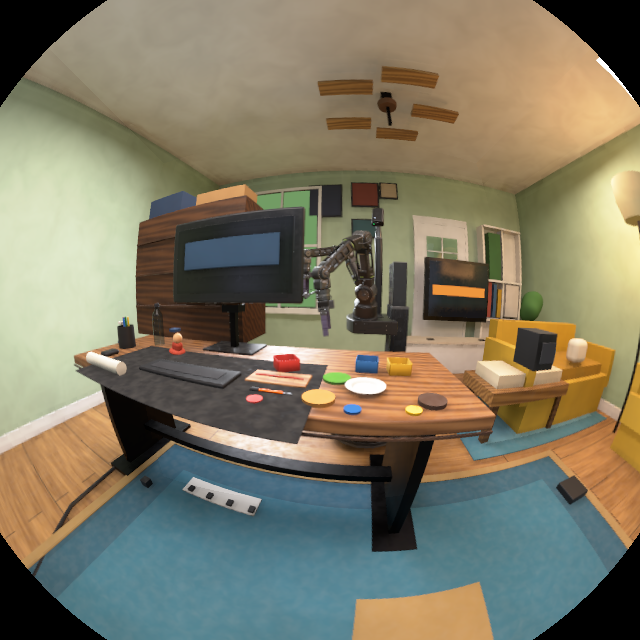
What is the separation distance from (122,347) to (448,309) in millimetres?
3403

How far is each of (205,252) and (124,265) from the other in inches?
67.43

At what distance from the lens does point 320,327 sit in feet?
11.343

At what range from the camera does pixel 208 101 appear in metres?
1.340

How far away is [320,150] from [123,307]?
3.078 meters

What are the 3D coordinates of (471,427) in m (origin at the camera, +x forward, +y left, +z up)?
(0.492, -0.415, -0.294)

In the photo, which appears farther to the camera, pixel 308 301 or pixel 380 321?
pixel 308 301

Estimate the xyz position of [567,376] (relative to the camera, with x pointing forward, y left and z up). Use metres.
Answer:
(1.139, -2.161, -0.493)

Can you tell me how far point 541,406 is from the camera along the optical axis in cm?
115.3

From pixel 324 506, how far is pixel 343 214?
11.176 feet

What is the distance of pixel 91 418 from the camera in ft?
3.927

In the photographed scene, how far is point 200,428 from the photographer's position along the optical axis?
1.513 meters

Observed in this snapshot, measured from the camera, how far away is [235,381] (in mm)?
746

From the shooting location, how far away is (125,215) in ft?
5.572

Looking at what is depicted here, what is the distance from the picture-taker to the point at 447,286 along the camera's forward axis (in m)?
2.753

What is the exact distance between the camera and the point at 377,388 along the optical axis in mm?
717

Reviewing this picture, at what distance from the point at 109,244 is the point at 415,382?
2.792 m

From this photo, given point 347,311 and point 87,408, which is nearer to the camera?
point 87,408

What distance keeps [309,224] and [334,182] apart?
805 mm

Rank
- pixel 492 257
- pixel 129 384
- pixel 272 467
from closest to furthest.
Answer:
pixel 129 384
pixel 272 467
pixel 492 257

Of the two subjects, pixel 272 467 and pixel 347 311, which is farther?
pixel 347 311

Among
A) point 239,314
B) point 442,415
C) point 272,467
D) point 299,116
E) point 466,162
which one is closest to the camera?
point 442,415

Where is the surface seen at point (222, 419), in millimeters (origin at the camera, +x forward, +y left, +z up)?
(502, 241, -246)
